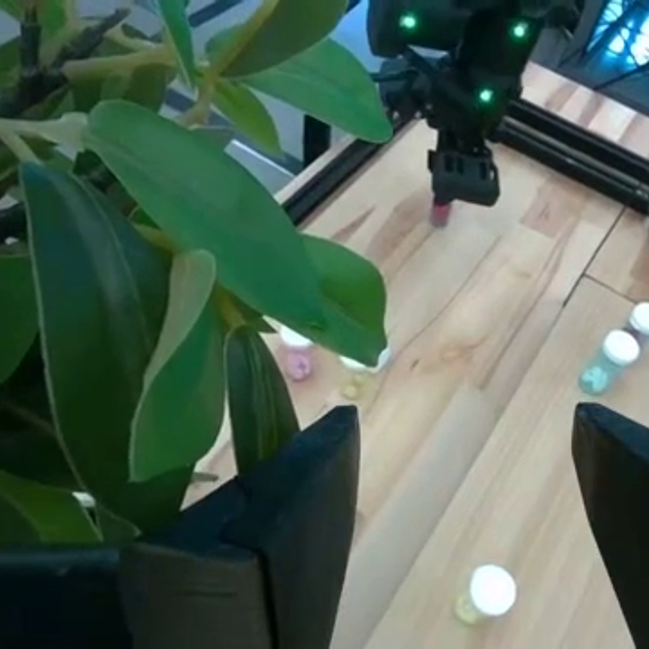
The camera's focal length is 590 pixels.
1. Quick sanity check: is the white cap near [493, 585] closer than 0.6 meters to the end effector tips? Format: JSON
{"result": true}
